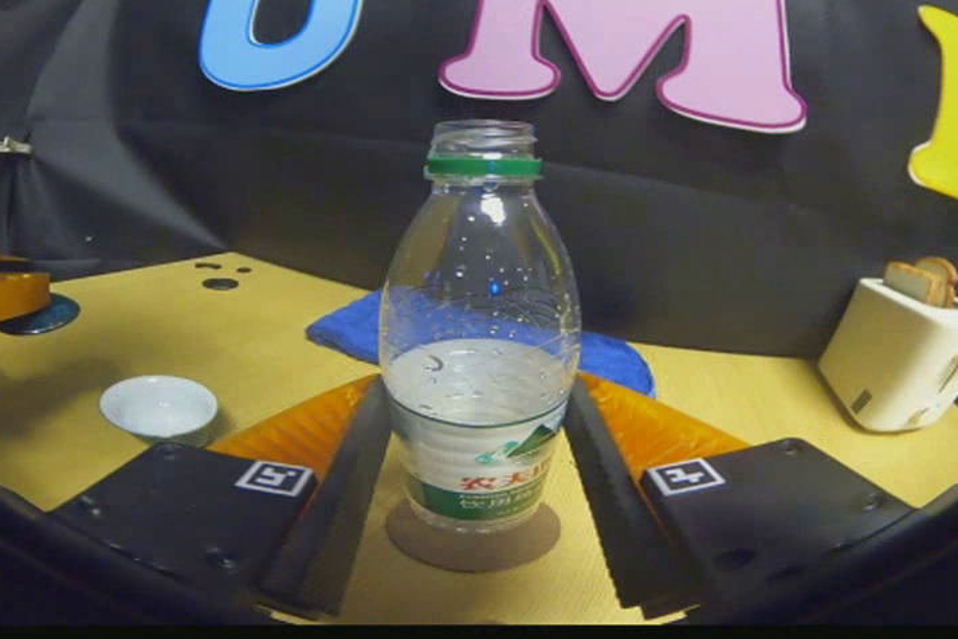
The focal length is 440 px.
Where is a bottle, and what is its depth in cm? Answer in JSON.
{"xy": [478, 304], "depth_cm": 11.4}
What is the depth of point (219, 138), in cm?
66.3
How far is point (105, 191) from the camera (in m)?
0.631
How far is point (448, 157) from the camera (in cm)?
11.7
